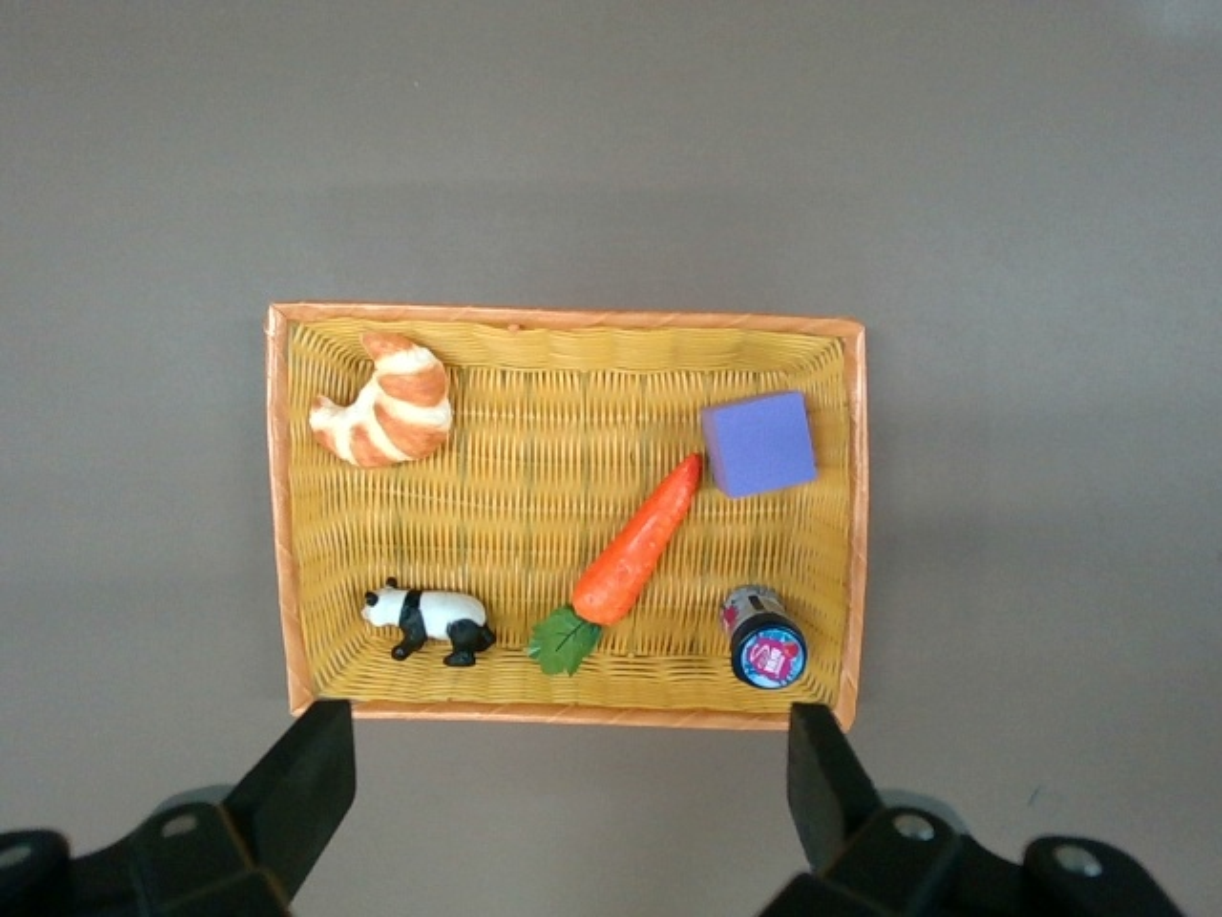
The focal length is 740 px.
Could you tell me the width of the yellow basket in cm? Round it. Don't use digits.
twenty-eight centimetres
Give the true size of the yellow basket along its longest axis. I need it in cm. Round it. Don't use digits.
forty centimetres
